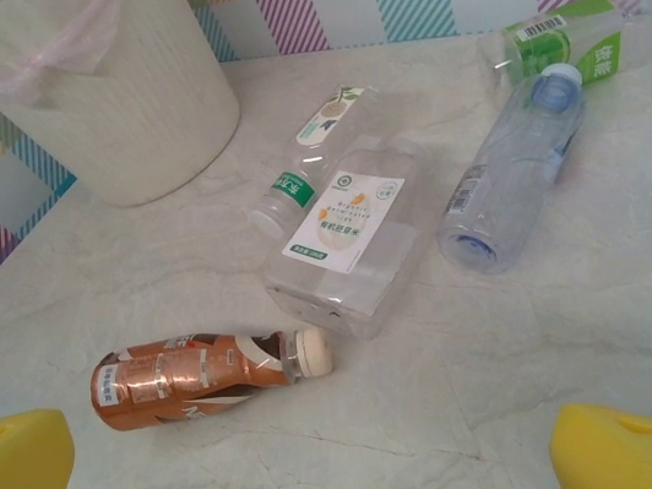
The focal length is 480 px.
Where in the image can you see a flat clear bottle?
(346, 229)

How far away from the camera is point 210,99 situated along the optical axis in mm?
541

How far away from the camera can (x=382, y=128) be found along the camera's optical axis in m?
0.485

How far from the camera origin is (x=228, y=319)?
0.400m

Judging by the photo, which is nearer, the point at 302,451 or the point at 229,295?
the point at 302,451

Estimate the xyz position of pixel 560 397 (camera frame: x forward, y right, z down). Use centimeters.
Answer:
(27.2, 13.0, 8.5)

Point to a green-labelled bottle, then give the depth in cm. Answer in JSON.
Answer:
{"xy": [576, 34], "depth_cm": 38.1}

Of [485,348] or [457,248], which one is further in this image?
[457,248]

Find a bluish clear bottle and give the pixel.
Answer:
[512,168]

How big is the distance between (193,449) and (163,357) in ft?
0.236

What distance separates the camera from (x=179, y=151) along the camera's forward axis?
0.529m

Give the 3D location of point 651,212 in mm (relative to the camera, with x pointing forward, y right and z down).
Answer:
(322, 212, -21)

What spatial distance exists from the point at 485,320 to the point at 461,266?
0.155 ft

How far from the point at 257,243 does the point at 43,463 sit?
1.201 feet

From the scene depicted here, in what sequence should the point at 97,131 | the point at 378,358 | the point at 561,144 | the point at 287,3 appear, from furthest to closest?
1. the point at 287,3
2. the point at 97,131
3. the point at 561,144
4. the point at 378,358

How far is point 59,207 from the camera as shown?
2.114 ft

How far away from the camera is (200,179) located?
0.552 metres

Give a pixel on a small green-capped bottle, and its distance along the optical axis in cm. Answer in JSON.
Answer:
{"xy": [304, 163], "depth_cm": 41.6}

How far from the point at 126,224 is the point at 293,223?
254mm

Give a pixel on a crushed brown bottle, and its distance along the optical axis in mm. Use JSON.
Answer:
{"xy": [204, 371], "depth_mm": 311}

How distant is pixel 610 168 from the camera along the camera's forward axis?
356 millimetres

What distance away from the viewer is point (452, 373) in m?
0.303
